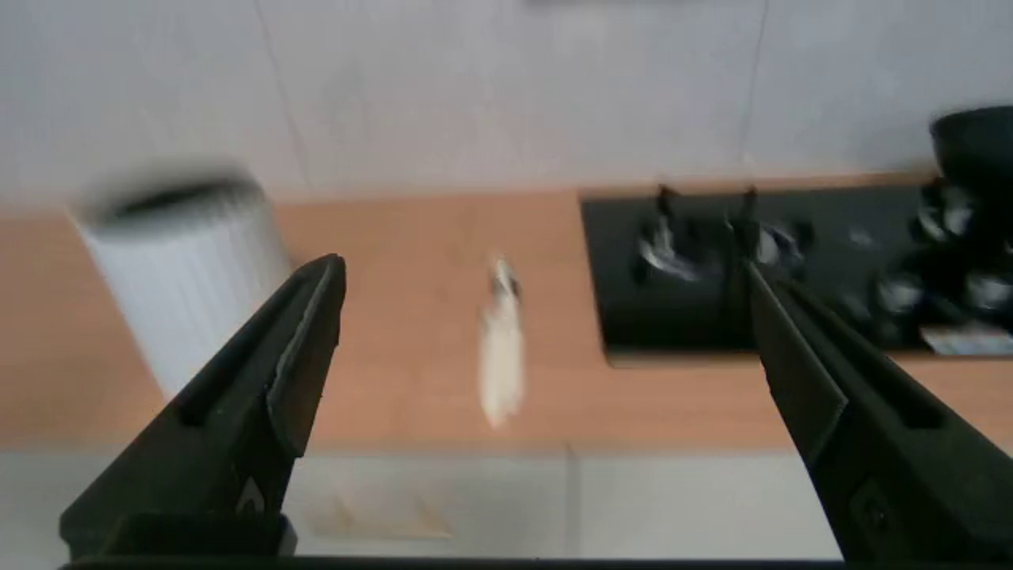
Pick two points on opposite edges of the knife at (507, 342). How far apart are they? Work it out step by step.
Physical size ≈ 5.0 cm
Opposite edges: (481, 342), (523, 342)
Apparent size = 523 - 481 = 42 px
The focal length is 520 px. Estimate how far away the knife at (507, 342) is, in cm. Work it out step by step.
Distance = focal length · physical size / apparent size = 520 · 5.0 / 42 = 61.9 cm
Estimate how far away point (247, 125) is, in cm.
95.1
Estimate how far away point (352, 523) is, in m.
0.567
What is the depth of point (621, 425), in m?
0.483
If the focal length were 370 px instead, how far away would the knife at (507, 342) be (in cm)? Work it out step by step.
Distance = focal length · physical size / apparent size = 370 · 5.0 / 42 = 44.0 cm
